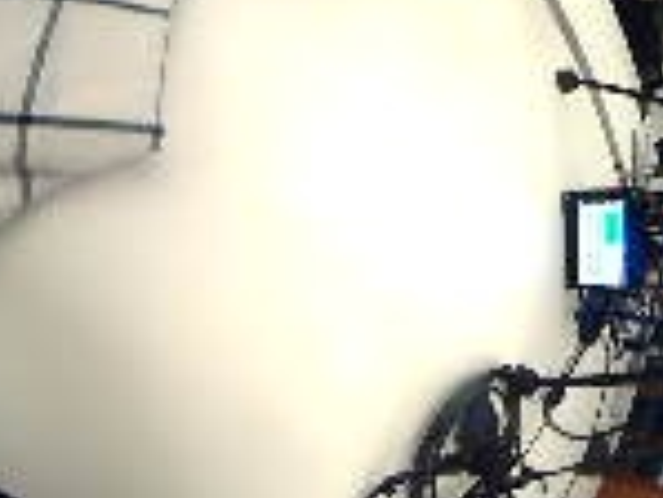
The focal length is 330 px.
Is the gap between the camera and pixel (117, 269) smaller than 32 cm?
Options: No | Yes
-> Yes
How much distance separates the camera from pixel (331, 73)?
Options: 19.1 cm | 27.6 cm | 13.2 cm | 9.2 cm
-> 19.1 cm
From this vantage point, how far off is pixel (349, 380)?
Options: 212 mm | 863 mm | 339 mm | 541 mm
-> 212 mm
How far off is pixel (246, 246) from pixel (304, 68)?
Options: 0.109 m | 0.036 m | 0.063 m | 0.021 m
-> 0.109 m
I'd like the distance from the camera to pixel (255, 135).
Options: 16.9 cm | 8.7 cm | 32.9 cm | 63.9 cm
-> 16.9 cm
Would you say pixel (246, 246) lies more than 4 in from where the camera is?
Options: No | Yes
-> Yes
